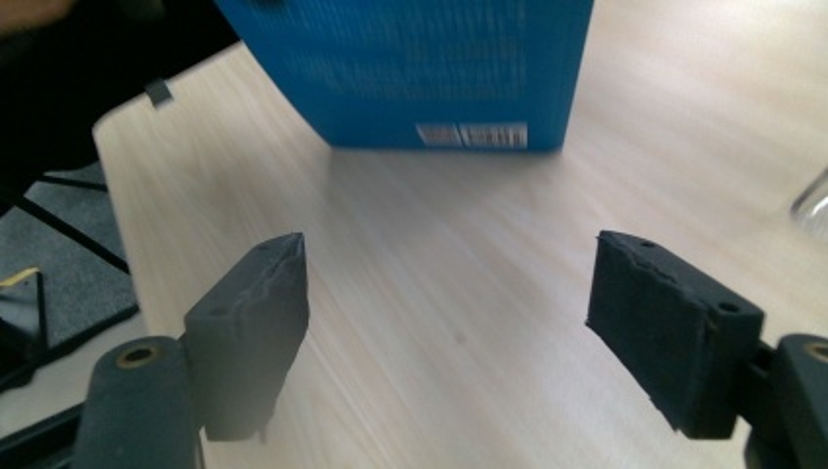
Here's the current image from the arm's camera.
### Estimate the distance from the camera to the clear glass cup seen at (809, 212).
Roughly 0.226 metres.

